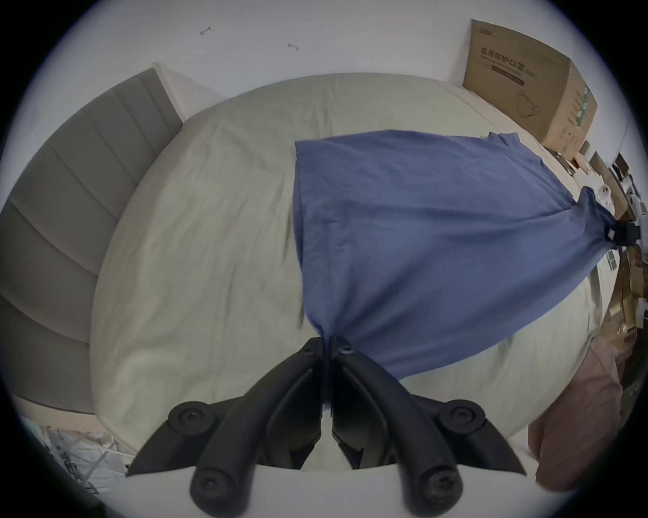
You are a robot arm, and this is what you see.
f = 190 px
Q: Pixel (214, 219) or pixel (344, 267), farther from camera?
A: Pixel (214, 219).
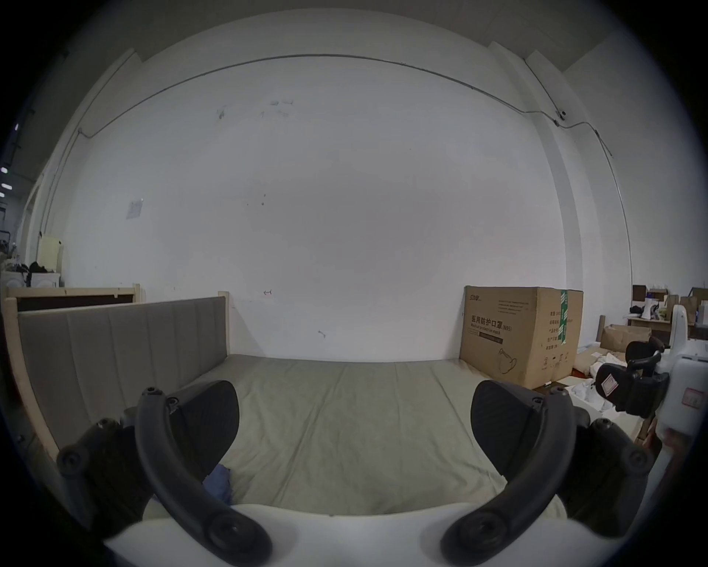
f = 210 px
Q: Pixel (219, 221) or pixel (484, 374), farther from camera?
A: Pixel (219, 221).
